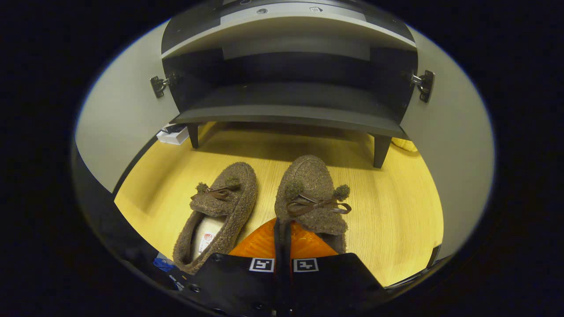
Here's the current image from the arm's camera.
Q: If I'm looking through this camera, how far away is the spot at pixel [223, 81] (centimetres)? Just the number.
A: 36.4
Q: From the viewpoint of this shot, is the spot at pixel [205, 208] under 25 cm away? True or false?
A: True
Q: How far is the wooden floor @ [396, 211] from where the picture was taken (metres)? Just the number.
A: 0.190
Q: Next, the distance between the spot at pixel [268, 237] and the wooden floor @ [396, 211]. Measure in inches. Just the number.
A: 9.9
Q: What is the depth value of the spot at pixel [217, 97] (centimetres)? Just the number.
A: 28.4
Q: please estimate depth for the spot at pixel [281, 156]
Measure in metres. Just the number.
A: 0.304
